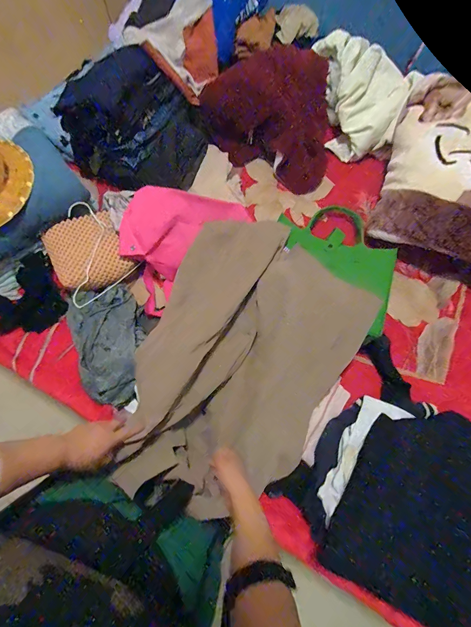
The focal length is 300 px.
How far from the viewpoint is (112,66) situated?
79.1 cm

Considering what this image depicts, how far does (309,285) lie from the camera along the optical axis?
68.3 cm

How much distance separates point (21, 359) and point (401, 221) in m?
1.037

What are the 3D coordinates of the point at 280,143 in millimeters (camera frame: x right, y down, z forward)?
(145, -548, 976)

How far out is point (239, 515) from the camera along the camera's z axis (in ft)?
1.890

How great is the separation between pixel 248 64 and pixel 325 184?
1.473 ft

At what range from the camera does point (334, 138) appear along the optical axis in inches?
39.00

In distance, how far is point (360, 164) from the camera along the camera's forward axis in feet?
3.174

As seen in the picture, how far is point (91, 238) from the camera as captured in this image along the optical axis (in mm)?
795

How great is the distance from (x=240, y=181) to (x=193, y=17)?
0.471 m

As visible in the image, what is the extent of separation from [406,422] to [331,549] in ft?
0.927

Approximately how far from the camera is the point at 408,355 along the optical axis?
79.2 cm

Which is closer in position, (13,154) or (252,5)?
(13,154)

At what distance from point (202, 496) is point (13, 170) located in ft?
2.837

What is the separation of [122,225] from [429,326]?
85.1 cm

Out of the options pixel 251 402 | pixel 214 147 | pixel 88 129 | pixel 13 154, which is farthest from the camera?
pixel 214 147

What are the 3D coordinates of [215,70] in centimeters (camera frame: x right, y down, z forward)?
(-6.0, -74.1, 92.1)

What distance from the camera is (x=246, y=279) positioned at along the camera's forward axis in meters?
0.663

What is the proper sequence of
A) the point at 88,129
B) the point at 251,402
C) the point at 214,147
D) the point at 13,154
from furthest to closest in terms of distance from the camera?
1. the point at 214,147
2. the point at 88,129
3. the point at 13,154
4. the point at 251,402

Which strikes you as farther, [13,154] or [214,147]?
[214,147]

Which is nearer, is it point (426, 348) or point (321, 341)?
point (321, 341)

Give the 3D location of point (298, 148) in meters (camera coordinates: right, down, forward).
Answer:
(0.205, -0.538, 0.984)

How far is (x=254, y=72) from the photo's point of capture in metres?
0.961
